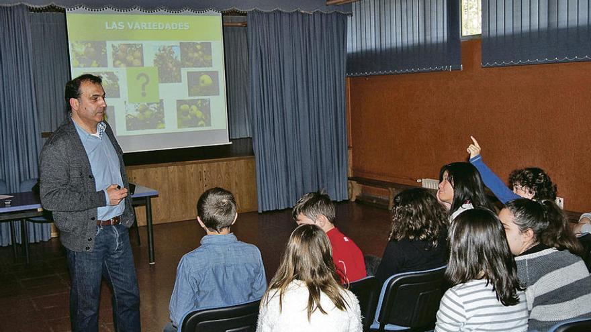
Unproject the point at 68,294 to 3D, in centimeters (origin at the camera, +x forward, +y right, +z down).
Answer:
(506, -182, 103)

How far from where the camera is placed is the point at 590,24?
534 cm

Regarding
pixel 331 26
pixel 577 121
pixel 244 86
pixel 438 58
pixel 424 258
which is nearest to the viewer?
pixel 424 258

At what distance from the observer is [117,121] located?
723 centimetres

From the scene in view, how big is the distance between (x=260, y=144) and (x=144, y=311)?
12.1ft

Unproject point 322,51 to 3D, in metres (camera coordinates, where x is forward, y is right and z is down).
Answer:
(8.25, 0.35, -1.49)

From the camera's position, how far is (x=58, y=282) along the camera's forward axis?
17.8ft

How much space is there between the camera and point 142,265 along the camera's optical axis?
5828 millimetres

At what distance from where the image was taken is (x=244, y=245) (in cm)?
280

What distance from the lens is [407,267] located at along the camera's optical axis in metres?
3.08

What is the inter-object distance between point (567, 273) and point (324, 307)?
1.04 metres

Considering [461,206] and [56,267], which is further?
[56,267]

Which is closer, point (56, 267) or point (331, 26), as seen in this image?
point (56, 267)

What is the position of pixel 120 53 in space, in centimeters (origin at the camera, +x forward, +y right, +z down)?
(715, -198, -127)

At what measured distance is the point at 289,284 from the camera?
218 cm

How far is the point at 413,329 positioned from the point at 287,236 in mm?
3820

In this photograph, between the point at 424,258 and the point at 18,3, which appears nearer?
the point at 424,258

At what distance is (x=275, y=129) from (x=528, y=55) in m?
3.31

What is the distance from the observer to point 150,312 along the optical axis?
4.59 metres

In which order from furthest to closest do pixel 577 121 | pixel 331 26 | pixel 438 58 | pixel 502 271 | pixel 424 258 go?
pixel 331 26, pixel 438 58, pixel 577 121, pixel 424 258, pixel 502 271

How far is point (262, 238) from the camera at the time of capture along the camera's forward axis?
670cm

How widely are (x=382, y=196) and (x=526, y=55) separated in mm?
2952

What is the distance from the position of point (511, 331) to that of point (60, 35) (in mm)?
10313
